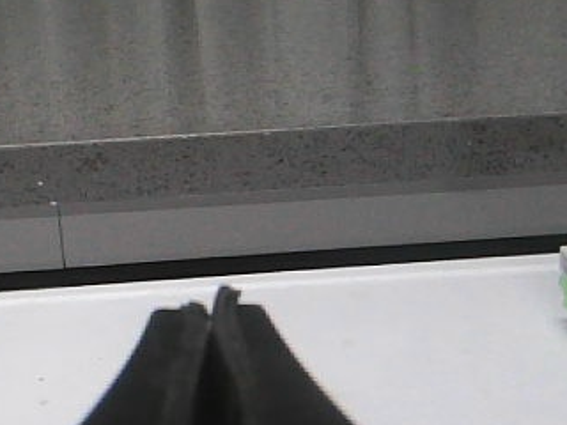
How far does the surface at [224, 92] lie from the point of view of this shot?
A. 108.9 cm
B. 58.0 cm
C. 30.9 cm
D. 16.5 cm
B. 58.0 cm
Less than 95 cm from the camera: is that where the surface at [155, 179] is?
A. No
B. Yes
B. Yes
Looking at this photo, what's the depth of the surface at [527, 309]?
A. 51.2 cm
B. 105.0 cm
A. 51.2 cm
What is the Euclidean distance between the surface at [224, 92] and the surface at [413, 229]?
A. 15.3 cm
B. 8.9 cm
A. 15.3 cm
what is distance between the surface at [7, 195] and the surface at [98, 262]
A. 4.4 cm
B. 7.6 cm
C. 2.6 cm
B. 7.6 cm
